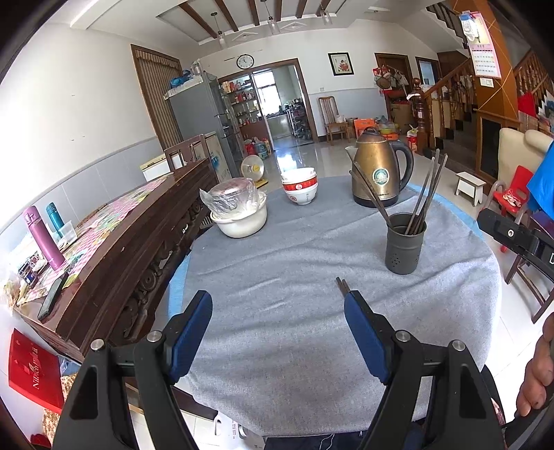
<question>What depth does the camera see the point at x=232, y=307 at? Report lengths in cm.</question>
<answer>around 42.5 centimetres</answer>
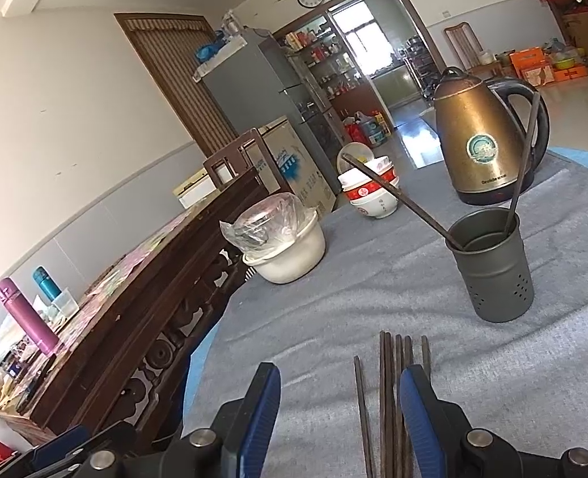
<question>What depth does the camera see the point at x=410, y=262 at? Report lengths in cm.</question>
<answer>around 51.9 centimetres</answer>
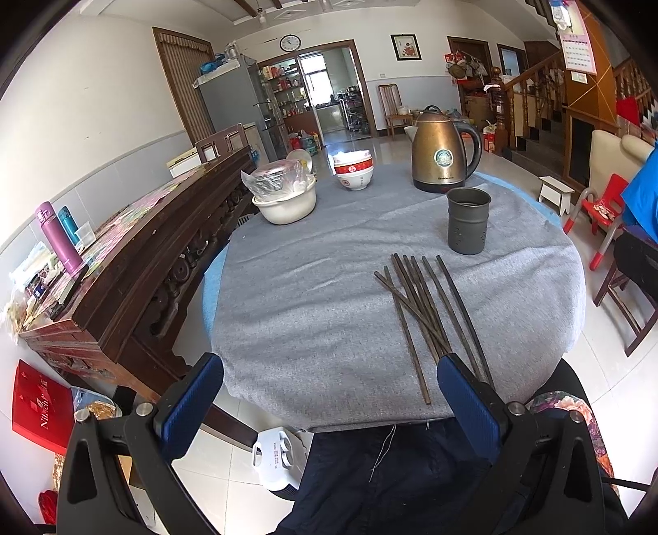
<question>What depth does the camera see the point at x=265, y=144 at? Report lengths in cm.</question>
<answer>around 254.6 centimetres</answer>
